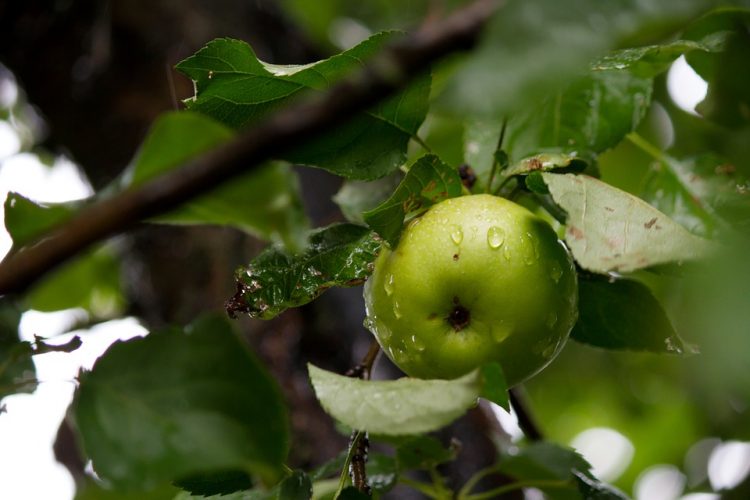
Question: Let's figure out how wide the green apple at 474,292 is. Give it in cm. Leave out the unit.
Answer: 6.1

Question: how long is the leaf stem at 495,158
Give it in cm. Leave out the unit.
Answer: 2.5

